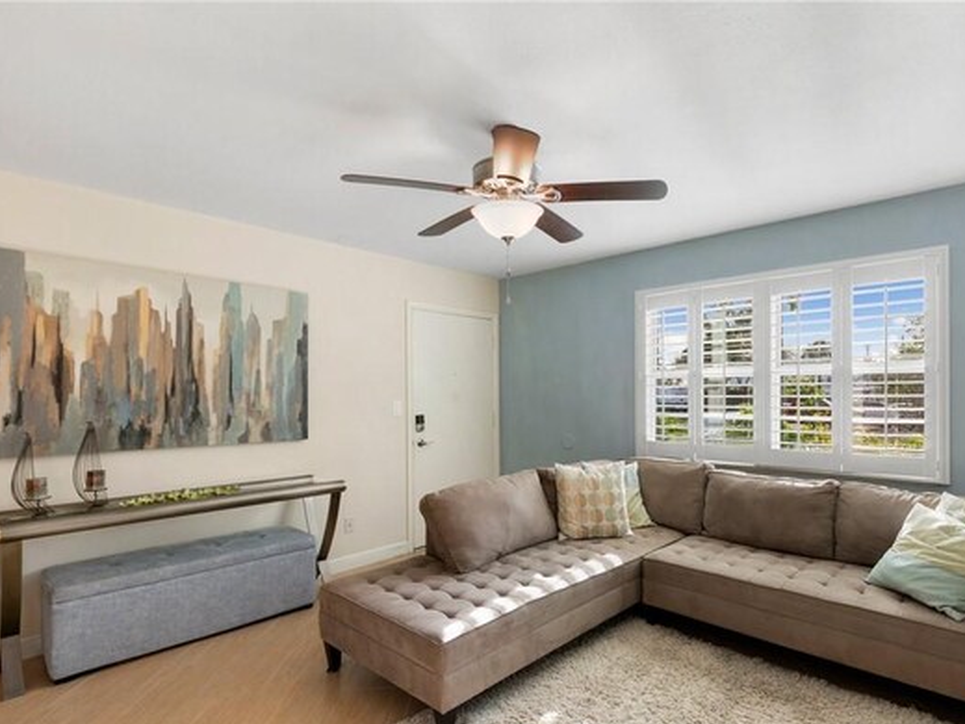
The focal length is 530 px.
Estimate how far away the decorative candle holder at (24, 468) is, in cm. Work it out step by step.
Edge pixels: (24, 434), (38, 515)
Real size ≈ 40.2 cm
Apparent size = √((38 − 24)² + (515 − 434)²) = 82 px
Depth = focal length × real size / apparent size = 530 × 40.2 / 82 = 259.8 cm
